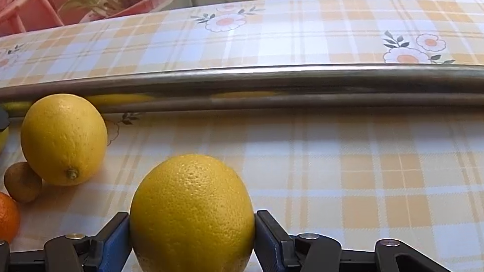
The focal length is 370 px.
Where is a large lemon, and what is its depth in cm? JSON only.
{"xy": [193, 228], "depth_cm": 11.3}
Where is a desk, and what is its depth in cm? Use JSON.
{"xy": [408, 183], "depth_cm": 17.7}
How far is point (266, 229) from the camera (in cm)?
11.5
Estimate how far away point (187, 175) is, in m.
0.12
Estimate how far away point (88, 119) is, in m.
0.21
